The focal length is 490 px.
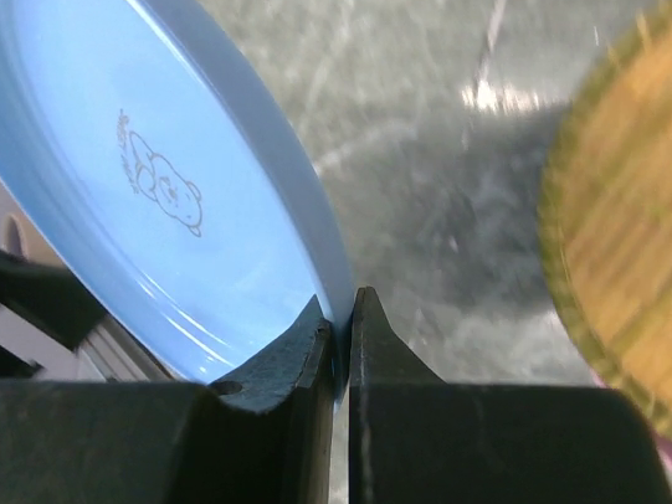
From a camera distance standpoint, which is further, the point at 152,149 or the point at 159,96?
the point at 152,149

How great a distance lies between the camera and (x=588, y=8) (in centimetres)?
20.5

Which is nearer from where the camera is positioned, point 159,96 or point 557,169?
point 159,96

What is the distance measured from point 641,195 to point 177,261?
18.8cm

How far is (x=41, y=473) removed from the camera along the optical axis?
0.105 feet

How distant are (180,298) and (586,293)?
0.172m

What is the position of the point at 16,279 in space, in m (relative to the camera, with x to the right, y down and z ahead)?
(-0.184, 0.016, 0.290)

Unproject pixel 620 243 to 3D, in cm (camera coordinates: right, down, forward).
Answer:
(11.0, -0.3, 18.2)

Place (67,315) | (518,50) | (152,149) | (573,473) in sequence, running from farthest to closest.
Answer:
(67,315)
(518,50)
(152,149)
(573,473)

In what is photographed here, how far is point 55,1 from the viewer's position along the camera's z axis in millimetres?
143

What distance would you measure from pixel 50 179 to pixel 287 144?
0.169 metres

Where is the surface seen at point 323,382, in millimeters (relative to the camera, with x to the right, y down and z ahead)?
(-2, 24, 90)

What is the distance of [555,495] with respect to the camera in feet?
0.095

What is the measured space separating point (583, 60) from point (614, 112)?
5.0cm

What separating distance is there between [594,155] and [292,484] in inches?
6.72

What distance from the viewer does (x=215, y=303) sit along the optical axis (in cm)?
20.8

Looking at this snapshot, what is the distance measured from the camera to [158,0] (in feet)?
0.287

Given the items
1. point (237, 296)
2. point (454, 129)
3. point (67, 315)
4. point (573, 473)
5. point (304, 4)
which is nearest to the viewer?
point (573, 473)

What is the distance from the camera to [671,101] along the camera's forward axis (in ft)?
0.539

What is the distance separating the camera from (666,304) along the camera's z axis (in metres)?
0.176

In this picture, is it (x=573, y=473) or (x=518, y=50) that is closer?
(x=573, y=473)

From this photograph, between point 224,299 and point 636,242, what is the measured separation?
16.3 cm

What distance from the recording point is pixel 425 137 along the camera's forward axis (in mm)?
273
